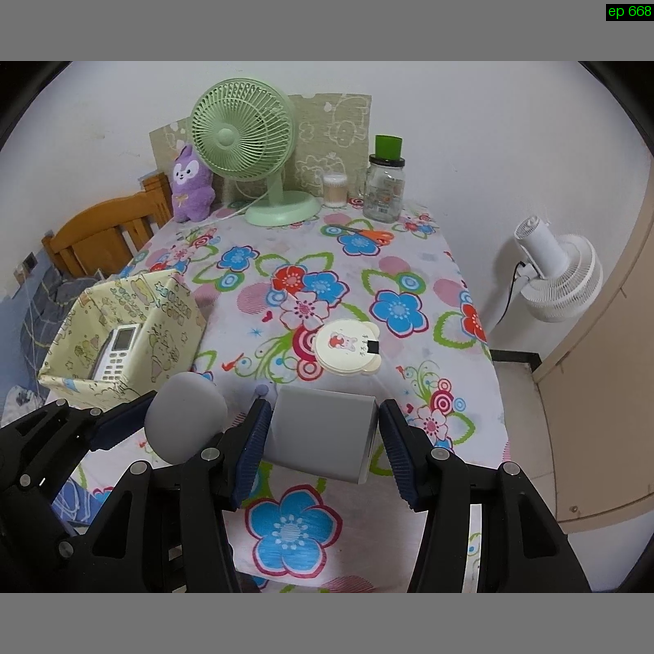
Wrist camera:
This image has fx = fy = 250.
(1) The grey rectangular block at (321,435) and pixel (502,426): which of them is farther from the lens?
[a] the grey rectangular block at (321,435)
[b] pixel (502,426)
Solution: b
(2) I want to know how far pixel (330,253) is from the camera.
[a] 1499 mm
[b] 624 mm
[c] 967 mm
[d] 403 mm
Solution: d
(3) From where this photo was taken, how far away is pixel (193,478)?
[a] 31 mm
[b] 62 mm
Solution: b
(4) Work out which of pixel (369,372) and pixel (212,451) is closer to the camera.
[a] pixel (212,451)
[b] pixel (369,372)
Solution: a
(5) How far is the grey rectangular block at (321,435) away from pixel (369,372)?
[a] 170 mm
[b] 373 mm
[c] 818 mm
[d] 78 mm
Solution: a
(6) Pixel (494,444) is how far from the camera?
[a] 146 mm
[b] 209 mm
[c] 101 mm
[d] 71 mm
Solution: b
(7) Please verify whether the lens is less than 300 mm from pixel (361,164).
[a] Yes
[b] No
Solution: b
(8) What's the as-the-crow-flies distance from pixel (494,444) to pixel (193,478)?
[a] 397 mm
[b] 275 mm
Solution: b
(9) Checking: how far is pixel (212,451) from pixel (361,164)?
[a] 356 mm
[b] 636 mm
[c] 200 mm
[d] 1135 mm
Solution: b
